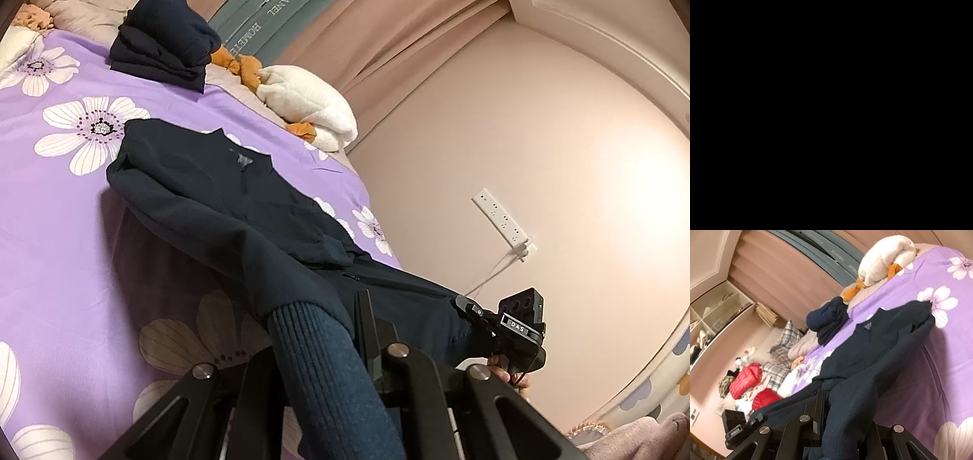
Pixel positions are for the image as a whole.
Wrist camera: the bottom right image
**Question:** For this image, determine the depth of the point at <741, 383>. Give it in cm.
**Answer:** Approx. 100.4 cm

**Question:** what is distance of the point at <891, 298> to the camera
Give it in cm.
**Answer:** Approx. 62.1 cm

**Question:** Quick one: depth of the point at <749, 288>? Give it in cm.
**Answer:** Approx. 169.8 cm

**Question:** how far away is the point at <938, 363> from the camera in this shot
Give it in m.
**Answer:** Approx. 0.206 m

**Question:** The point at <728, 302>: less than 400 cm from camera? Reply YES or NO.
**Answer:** YES

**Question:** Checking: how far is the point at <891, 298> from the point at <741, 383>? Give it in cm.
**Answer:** Approx. 137.5 cm

